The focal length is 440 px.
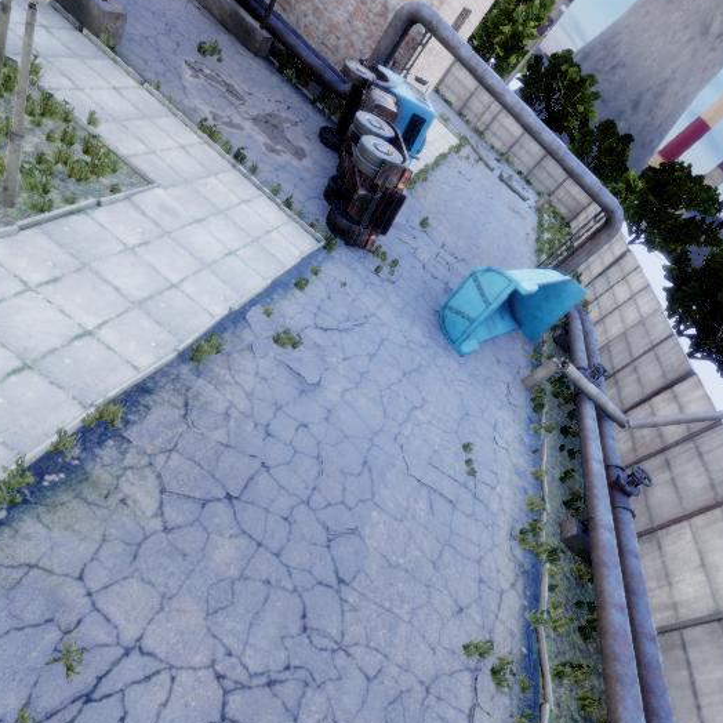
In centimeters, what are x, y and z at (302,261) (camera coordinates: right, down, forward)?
(-150, -259, 1173)

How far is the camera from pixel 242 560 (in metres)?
6.27

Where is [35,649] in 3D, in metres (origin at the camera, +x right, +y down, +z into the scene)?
(-3.31, 2.94, 4.57)

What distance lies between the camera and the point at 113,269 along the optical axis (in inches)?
317

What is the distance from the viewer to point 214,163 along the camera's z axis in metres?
12.0

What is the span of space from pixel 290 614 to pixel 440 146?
29.7 meters

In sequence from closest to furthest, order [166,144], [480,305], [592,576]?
[592,576] < [166,144] < [480,305]

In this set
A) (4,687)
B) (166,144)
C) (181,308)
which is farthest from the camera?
(166,144)

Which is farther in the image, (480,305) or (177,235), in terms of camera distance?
(480,305)

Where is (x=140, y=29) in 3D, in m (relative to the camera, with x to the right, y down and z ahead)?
(-6.64, -9.99, 14.06)

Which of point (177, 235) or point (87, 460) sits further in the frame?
point (177, 235)

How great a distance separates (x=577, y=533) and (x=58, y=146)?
14284 millimetres

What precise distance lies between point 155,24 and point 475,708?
20100 mm

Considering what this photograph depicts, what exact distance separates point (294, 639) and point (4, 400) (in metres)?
4.92

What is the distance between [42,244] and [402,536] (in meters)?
7.94

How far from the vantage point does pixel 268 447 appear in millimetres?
7668

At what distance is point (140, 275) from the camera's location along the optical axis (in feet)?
27.2

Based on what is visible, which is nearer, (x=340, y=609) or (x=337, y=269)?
(x=340, y=609)

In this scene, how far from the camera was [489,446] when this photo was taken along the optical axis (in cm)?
1167

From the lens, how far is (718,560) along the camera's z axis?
10386 mm

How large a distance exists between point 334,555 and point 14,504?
4313mm

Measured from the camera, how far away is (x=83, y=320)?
23.4 ft

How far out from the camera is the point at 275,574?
6414mm
